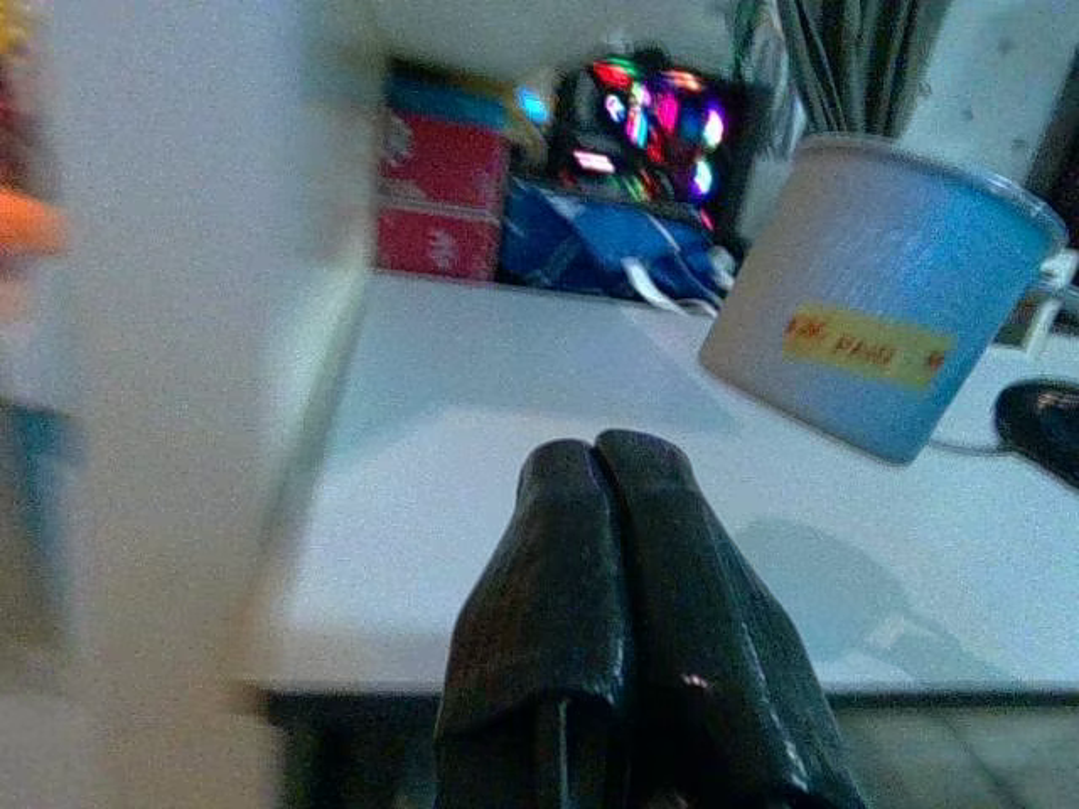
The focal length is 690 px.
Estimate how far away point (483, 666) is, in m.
0.06
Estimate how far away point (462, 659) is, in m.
0.06
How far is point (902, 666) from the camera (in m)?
0.29
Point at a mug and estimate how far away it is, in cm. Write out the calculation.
Pixel: (877, 294)
Edge pixels: (815, 429), (947, 165)
Size in pixels = √((947 - 815)² + (429 - 165)²) = 295 px
Real size ≈ 8.4 cm
Depth = focal length × real size / size in pixels = 690 × 8.4 / 295 = 19.6 cm
